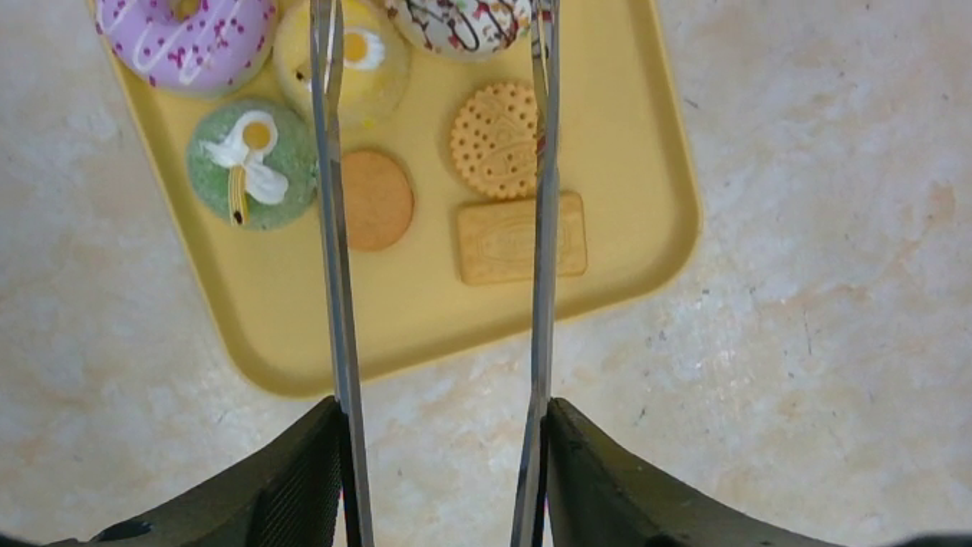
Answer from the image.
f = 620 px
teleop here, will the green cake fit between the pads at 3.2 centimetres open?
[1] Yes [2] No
2
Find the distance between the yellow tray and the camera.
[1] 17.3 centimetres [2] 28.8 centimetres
2
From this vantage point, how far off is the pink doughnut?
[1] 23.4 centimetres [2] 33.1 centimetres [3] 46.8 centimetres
1
